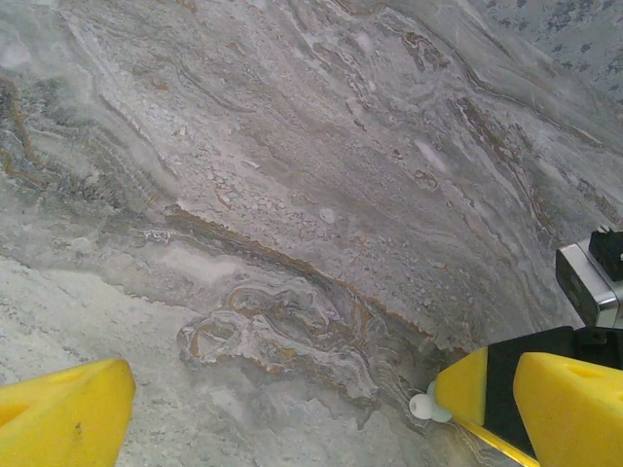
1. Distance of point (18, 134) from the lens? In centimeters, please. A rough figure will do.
Approximately 17 cm
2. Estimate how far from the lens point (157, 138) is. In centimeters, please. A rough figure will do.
Approximately 20 cm
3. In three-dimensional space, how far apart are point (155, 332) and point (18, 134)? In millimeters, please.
Approximately 110 mm
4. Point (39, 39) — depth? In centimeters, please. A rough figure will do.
Approximately 19 cm
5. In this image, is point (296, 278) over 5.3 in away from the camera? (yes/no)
Yes
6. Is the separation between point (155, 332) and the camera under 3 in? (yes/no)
No
